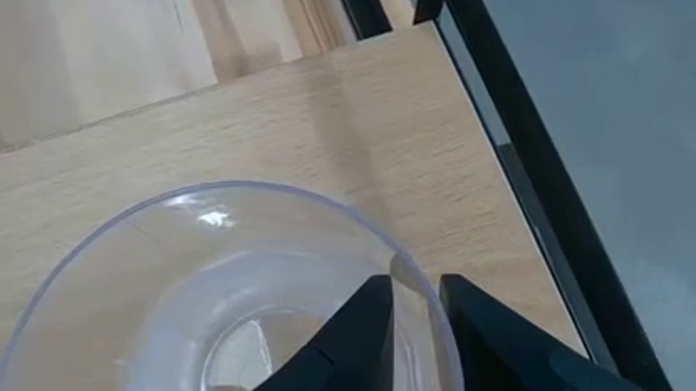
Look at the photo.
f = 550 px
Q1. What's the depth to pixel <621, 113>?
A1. 47.3 in

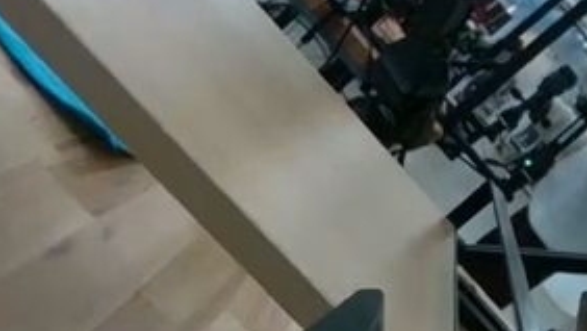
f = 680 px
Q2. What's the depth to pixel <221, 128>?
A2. 8.7 in

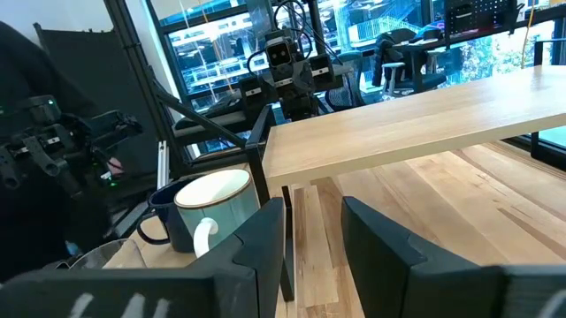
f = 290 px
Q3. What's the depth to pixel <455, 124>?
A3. 10.8 in

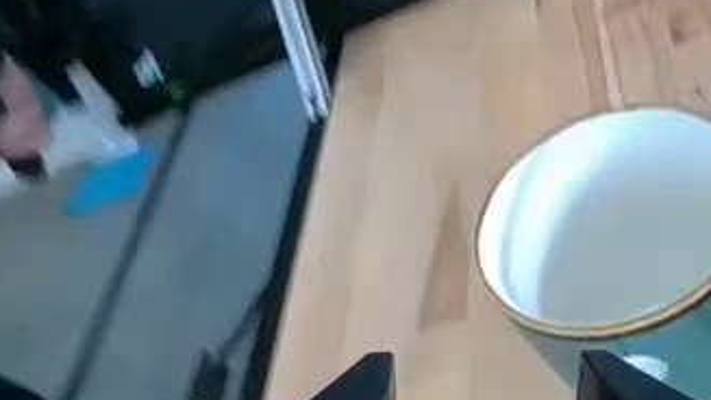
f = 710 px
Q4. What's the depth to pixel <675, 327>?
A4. 7.6 in

